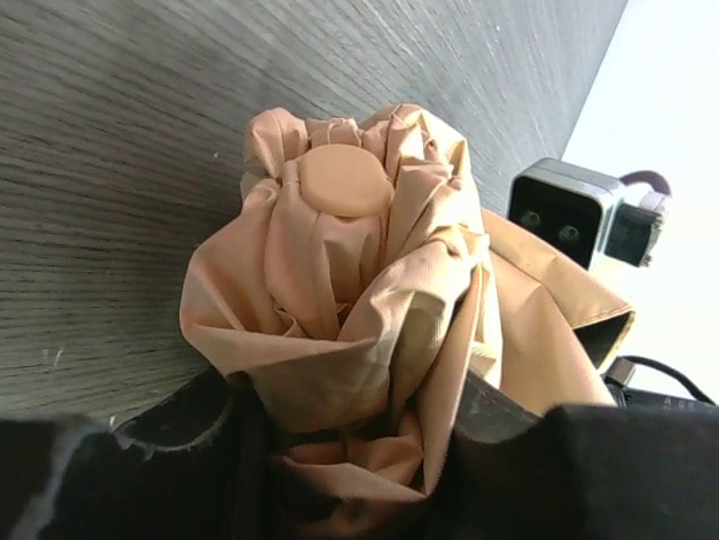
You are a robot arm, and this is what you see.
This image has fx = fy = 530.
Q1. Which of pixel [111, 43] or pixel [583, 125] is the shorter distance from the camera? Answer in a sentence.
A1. That's pixel [111, 43].

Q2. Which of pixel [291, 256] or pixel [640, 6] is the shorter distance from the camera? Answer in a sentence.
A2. That's pixel [291, 256].

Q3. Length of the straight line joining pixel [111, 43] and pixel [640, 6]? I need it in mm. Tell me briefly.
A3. Roughly 760 mm.

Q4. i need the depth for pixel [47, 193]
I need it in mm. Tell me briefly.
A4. 103 mm, roughly.

